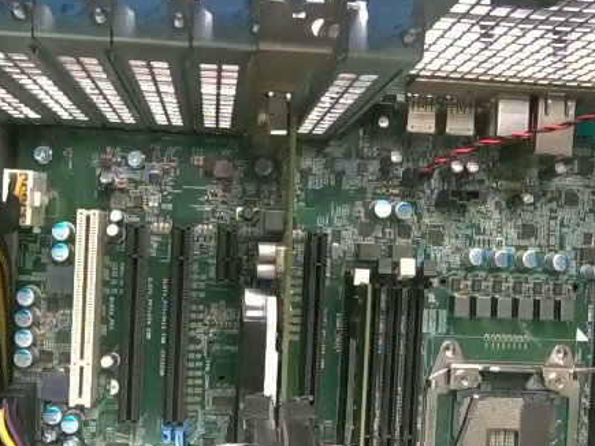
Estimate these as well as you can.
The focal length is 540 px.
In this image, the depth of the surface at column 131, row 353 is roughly 24 cm.
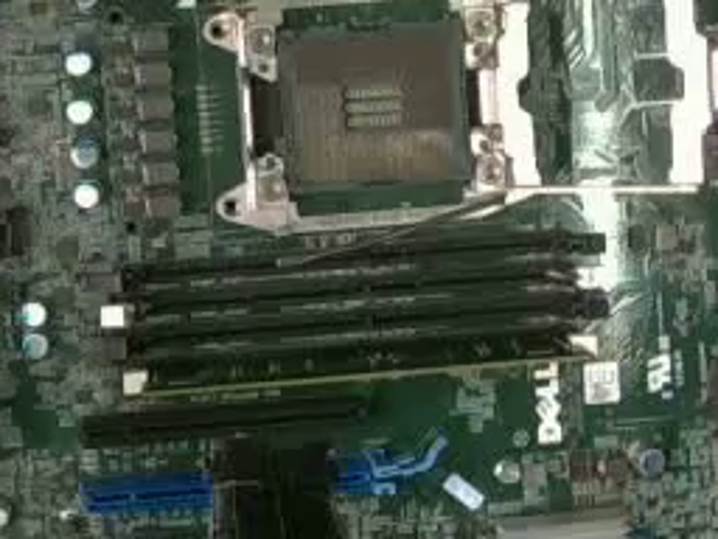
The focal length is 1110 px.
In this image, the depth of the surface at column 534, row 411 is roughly 38 cm.
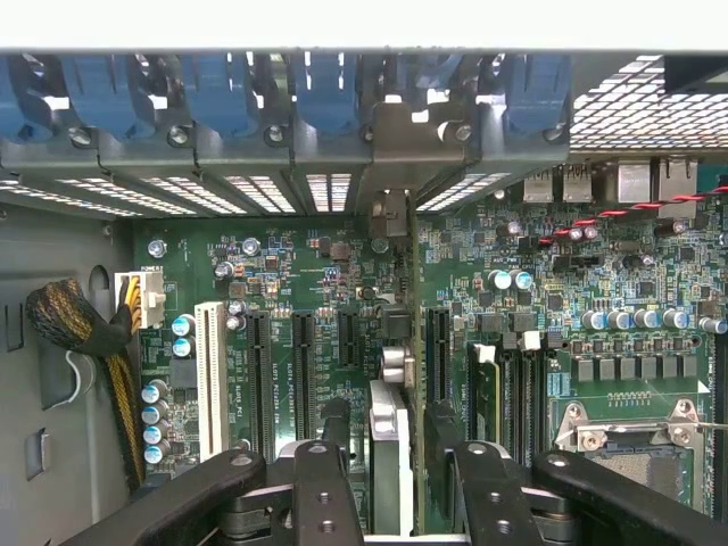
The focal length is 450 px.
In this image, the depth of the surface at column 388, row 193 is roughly 14 cm.
